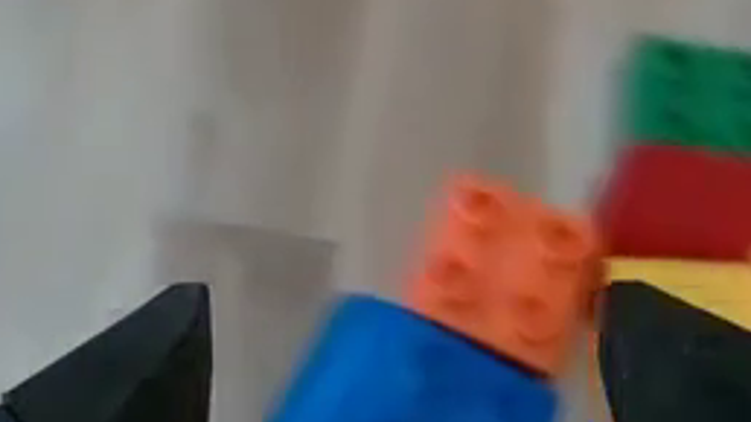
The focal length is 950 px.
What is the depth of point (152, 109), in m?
0.218
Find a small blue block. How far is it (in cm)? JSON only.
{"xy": [420, 420], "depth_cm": 17.0}
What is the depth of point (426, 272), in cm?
18.6
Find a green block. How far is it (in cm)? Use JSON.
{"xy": [720, 97], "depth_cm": 19.9}
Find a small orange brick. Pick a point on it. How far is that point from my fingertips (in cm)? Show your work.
Where the fingertips would meet: at (405, 330), depth ≈ 11.0 cm
Small orange brick: at (499, 286), depth ≈ 18.5 cm
Ahead = object depth - fingertip depth = 18.5 - 11.0 = 7.5 cm
Right of the fingertips ≈ 2.5 cm
Down from the fingertips ≈ 0.5 cm
Total distance = sqrt(ahead^2 + right^2 + down^2) = sqrt(7.5^2 + 2.5^2 + 0.5^2) = 7.9 cm
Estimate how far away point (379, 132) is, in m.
0.217
